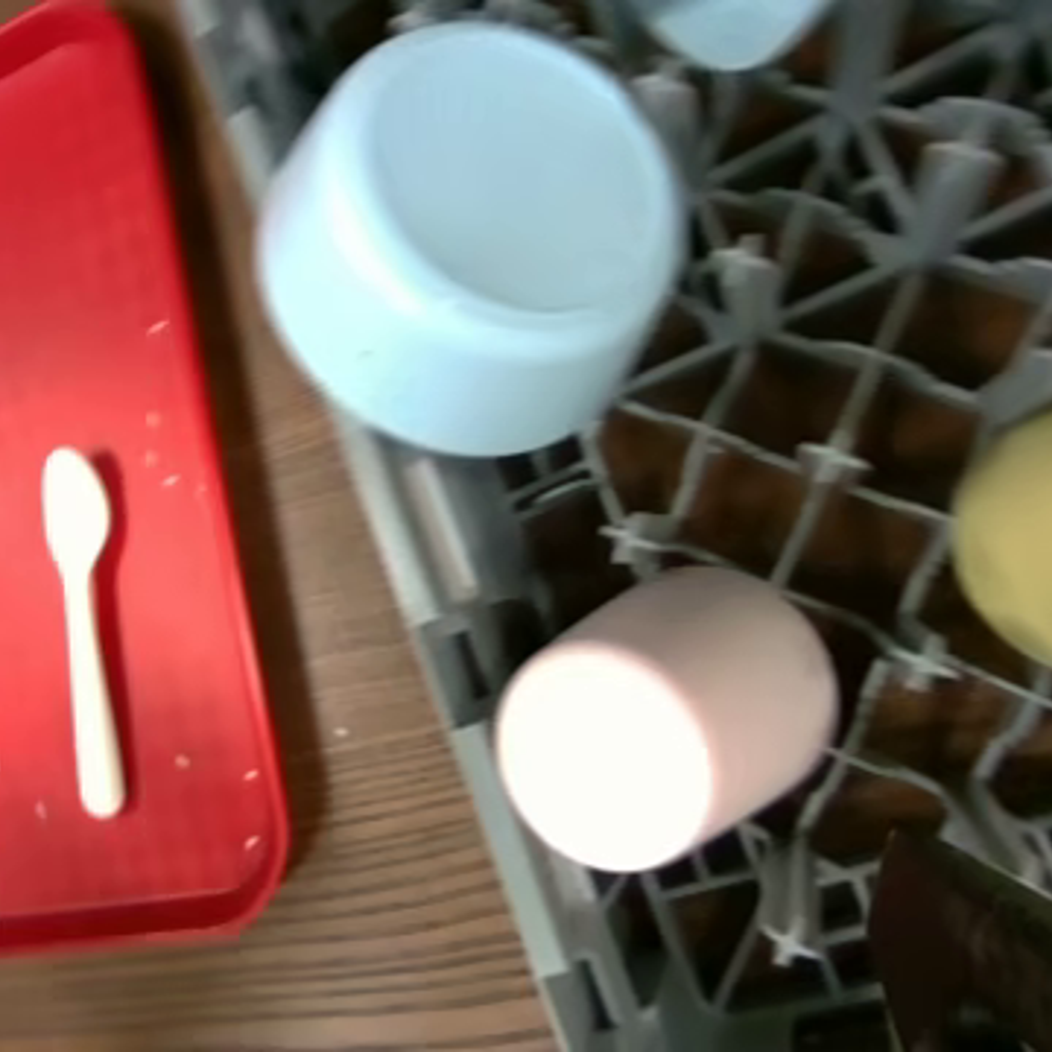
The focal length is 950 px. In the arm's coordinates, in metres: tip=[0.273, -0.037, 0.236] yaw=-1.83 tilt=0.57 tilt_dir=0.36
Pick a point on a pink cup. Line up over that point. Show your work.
Pink cup: pixel (670, 711)
Where the gripper would land: (620, 690)
Offset right in the picture ≈ 0.011 m
Offset up in the picture ≈ -0.004 m
Picture right, in the arm's axes = (cos(yaw), sin(yaw)) = (cos(-1.83), sin(-1.83)) = (-0.256, -0.967)
Picture up, in the arm's axes = (-sin(yaw), cos(yaw)) = (0.967, -0.256)
Move = offset right × picture right + offset up × picture up = 0.011 × (-0.256, -0.967) + (-0.004) × (0.967, -0.256) = (-0.007, -0.010) m
Goal = tip + move = (0.273, -0.037) + (-0.007, -0.010) = (0.266, -0.047) m
Length of the move = √((-0.007)² + (-0.010)²) = 0.012 m
Lined up to begin with (within 0.02 m)? 0.012 < 0.02, so yes
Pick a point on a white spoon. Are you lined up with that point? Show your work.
White spoon: pixel (80, 515)
Where the gripper would land: (620, 690)
Offset right in the picture ≈ -0.247 m
Offset up in the picture ≈ 0.045 m
Picture right, in the arm's axes = (cos(yaw), sin(yaw)) = (cos(-1.83), sin(-1.83)) = (-0.256, -0.967)
Picture up, in the arm's axes = (-sin(yaw), cos(yaw)) = (0.967, -0.256)
Move = offset right × picture right + offset up × picture up = -0.247 × (-0.256, -0.967) + 0.045 × (0.967, -0.256) = (0.107, 0.227) m
Goal = tip + move = (0.273, -0.037) + (0.107, 0.227) = (0.380, 0.190) m
Length of the move = √(0.107² + 0.227²) = 0.251 m
Lined up (within 0.02 m)? 0.251 ≥ 0.02, so no
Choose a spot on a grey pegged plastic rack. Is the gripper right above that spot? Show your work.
Grey pegged plastic rack: pixel (1027, 214)
Where the gripper would land: (620, 690)
Offset right in the picture ≈ 0.104 m
Offset up in the picture ≈ 0.132 m
Picture right, in the arm's axes = (cos(yaw), sin(yaw)) = (cos(-1.83), sin(-1.83)) = (-0.256, -0.967)
Picture up, in the arm's axes = (-sin(yaw), cos(yaw)) = (0.967, -0.256)
Move = offset right × picture right + offset up × picture up = 0.104 × (-0.256, -0.967) + 0.132 × (0.967, -0.256) = (0.101, -0.134) m
Goal = tip + move = (0.273, -0.037) + (0.101, -0.134) = (0.374, -0.171) m
Length of the move = √(0.101² + (-0.134)²) = 0.168 m
Lined up (within 0.02 m)? 0.168 ≥ 0.02, so no
